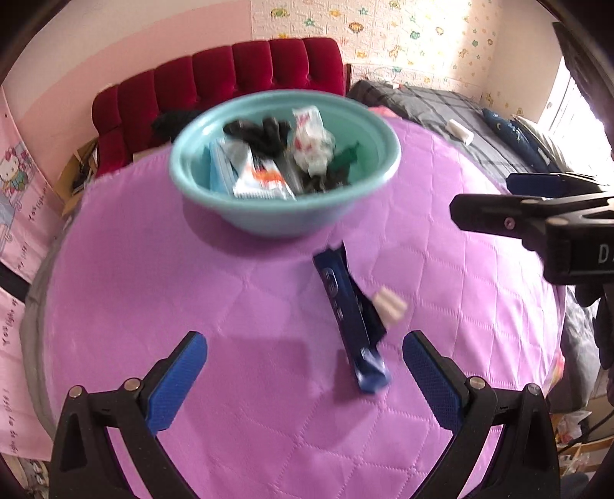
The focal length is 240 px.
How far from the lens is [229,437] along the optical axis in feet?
0.560

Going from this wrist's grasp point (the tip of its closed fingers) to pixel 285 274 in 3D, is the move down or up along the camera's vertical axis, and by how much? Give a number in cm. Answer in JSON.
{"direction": "up", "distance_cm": 2.5}

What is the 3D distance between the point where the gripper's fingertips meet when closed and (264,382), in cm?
10.8

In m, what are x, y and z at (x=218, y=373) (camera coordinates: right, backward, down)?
(-0.081, -0.201, 0.104)

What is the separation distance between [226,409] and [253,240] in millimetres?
190

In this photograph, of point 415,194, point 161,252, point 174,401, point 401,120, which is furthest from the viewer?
point 401,120

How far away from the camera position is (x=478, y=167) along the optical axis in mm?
353

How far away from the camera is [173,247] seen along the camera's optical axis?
0.879 feet

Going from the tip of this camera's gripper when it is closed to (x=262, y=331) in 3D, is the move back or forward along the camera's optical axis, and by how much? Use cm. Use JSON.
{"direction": "forward", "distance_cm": 9.4}

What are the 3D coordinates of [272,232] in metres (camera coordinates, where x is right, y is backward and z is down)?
(-0.033, -0.252, -0.036)

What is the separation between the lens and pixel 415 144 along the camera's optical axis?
37.7 centimetres

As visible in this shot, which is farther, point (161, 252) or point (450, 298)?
point (161, 252)

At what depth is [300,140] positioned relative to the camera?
26.6 centimetres

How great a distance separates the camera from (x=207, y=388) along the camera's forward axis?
0.193m

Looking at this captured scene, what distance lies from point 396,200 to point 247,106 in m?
0.270

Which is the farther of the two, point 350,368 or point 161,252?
point 161,252

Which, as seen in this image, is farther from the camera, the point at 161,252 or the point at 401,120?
the point at 401,120

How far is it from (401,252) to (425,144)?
27.9cm

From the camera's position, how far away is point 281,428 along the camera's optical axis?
179 mm

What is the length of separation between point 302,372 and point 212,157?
0.279 m

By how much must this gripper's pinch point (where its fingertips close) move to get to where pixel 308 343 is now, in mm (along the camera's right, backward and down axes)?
(6, -89, 40)

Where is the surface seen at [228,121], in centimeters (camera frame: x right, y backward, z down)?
(-11.2, -29.6, -21.9)

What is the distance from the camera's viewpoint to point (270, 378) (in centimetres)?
20.2

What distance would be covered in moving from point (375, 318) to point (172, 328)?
208 mm

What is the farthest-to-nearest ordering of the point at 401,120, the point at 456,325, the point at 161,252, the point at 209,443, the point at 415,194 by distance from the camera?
the point at 401,120, the point at 415,194, the point at 161,252, the point at 456,325, the point at 209,443

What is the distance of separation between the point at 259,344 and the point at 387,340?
127mm

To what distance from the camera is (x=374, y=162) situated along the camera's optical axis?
260mm
